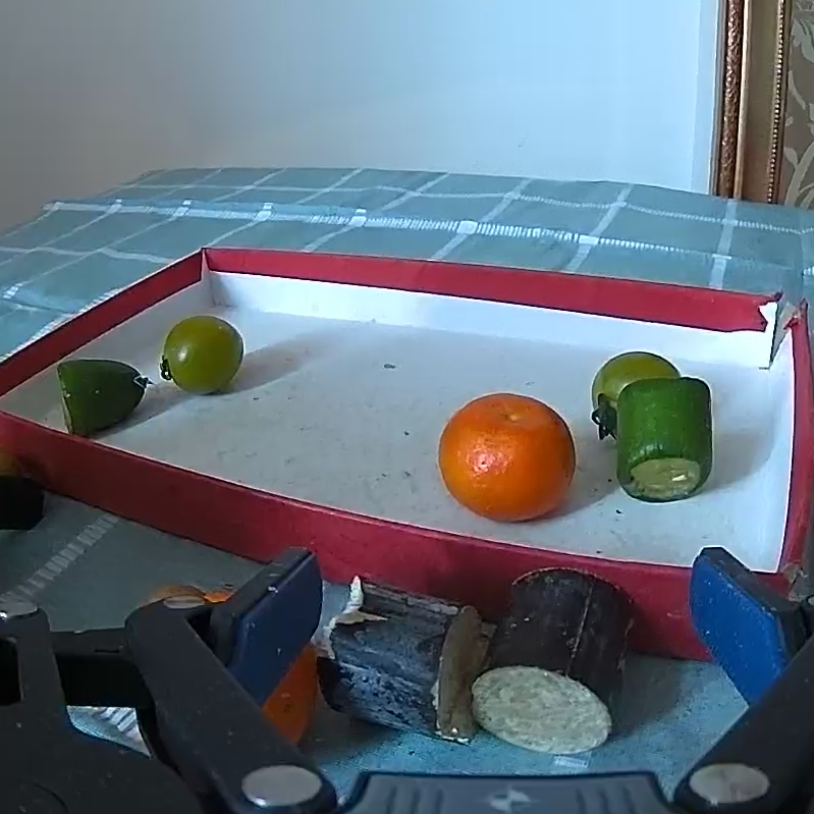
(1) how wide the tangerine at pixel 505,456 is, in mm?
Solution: Around 43 millimetres across.
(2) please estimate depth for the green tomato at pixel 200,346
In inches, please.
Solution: Somewhere near 11.9 inches.
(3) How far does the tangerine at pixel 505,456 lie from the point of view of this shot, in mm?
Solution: The camera is 232 millimetres from the tangerine at pixel 505,456.
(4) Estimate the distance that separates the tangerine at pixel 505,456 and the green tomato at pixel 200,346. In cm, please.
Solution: The distance is about 15.1 centimetres.
